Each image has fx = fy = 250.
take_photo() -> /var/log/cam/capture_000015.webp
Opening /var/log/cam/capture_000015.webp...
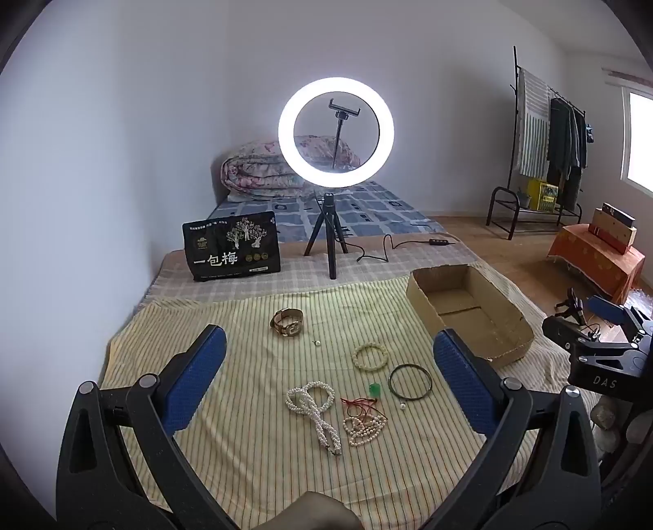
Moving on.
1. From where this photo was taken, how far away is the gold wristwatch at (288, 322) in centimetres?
about 46.4 cm
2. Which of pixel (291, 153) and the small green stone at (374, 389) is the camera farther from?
pixel (291, 153)
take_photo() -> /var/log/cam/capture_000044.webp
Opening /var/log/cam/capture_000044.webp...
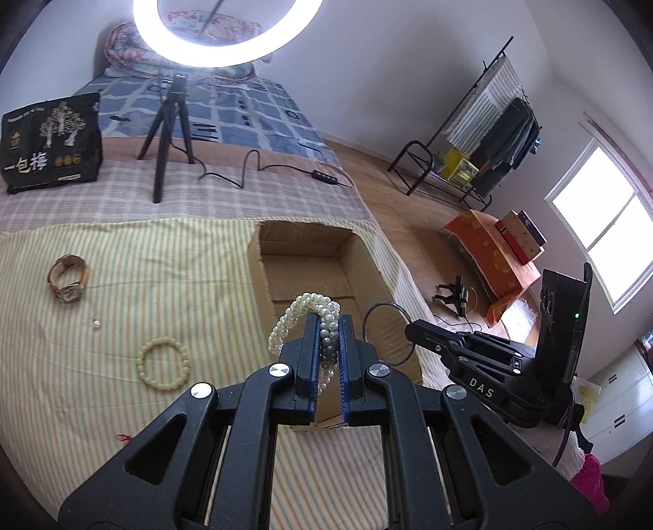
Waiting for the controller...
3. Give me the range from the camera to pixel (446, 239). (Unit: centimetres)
about 168.6 cm
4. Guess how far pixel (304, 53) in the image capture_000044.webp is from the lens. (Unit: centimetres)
about 117.6 cm
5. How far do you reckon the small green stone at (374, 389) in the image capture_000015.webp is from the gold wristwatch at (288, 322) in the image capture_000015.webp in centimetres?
about 20.9 cm
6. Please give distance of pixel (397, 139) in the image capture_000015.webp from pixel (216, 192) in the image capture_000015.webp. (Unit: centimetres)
about 133.0 cm
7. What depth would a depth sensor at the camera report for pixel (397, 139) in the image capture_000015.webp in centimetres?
about 170.2 cm
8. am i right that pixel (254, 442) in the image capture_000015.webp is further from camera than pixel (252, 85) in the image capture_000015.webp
no
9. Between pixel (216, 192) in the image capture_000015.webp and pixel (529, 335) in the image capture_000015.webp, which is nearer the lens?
pixel (529, 335) in the image capture_000015.webp
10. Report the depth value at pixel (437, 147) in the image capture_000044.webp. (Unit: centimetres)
about 199.5 cm
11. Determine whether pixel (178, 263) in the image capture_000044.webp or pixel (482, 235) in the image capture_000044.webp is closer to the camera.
pixel (178, 263) in the image capture_000044.webp
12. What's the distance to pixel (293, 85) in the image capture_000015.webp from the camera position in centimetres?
about 141.8 cm
